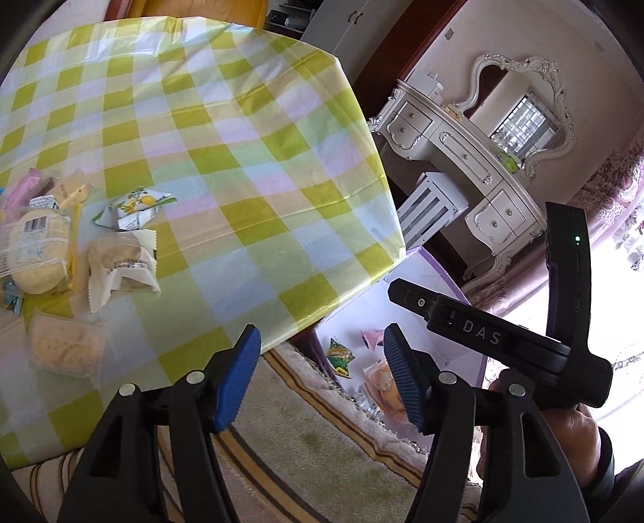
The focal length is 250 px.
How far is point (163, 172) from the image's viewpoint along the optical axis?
22.0 centimetres

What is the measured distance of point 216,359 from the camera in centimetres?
8.7

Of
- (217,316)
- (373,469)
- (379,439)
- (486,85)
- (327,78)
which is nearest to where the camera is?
(373,469)

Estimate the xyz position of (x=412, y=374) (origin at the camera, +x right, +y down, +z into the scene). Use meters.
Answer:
(0.032, 0.038, 0.079)

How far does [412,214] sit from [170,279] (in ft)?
3.95

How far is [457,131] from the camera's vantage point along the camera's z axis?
3.330 ft

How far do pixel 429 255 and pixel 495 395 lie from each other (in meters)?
0.39

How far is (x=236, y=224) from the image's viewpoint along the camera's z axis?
0.756 feet

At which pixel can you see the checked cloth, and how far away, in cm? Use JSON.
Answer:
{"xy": [225, 161], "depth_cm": 27.3}

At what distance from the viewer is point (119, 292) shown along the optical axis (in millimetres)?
142

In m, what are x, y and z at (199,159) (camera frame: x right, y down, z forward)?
(-0.151, -0.132, 0.255)

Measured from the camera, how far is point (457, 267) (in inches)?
65.57

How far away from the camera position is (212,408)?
6.3cm

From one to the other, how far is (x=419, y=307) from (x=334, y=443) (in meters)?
0.10

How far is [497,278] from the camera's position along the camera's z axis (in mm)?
1094

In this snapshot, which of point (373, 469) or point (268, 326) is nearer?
point (373, 469)

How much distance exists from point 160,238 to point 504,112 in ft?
15.23

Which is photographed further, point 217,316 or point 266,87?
point 266,87
